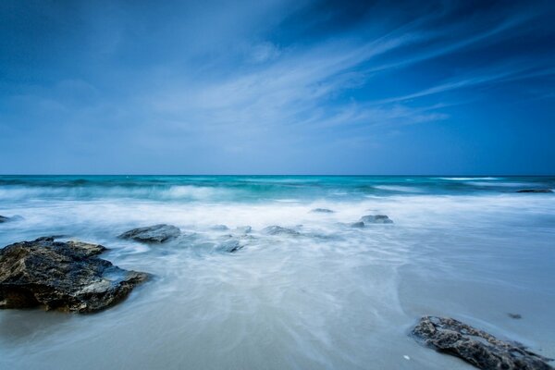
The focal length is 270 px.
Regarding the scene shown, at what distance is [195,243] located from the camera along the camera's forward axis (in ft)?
19.1

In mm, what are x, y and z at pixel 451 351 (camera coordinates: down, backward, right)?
(1342, -2170, 1401)

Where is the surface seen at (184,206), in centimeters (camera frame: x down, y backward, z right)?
(103, -1281, -441)

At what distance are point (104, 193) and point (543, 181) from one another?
58458 mm

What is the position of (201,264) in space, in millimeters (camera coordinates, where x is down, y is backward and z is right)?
(1338, -4570, -1292)

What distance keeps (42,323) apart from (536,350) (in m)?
4.48

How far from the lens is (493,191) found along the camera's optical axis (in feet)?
74.6

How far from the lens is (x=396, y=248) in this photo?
5559 mm

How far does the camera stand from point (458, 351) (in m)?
2.13

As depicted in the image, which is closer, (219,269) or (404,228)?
(219,269)

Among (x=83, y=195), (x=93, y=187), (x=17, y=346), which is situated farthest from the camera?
(x=93, y=187)

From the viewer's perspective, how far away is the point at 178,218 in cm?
950

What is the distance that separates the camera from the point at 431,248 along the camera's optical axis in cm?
555

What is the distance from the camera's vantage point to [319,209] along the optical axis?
37.4 ft

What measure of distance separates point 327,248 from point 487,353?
11.6 feet

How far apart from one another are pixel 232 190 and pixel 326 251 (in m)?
16.5

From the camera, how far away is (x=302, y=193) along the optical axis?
19.9 meters

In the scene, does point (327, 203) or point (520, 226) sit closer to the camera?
point (520, 226)

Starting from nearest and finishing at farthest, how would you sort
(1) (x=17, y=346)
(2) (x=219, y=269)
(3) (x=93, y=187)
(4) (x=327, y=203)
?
(1) (x=17, y=346) → (2) (x=219, y=269) → (4) (x=327, y=203) → (3) (x=93, y=187)

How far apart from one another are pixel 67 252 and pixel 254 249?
301 cm

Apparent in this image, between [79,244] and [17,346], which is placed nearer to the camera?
[17,346]

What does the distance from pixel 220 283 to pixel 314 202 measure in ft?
39.4

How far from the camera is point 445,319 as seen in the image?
2.55m
